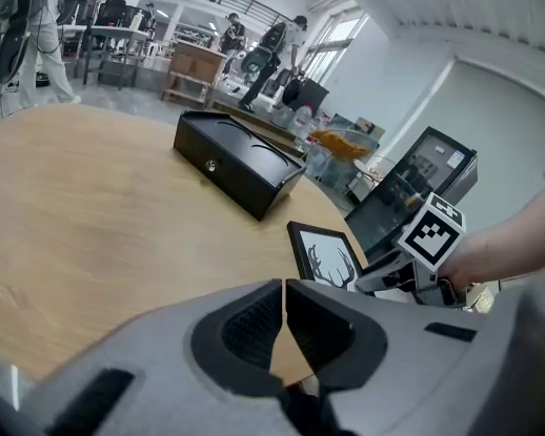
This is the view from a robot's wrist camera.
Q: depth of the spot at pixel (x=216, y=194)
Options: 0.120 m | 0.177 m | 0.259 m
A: 0.259 m
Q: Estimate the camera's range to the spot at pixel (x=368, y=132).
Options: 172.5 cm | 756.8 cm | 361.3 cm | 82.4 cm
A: 172.5 cm
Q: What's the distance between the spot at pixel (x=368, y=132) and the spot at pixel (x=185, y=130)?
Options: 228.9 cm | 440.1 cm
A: 228.9 cm
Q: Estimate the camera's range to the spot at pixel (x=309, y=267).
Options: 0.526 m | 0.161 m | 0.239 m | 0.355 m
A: 0.239 m
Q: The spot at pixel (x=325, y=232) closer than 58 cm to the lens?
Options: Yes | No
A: Yes
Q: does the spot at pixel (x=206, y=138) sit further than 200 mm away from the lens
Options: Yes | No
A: Yes
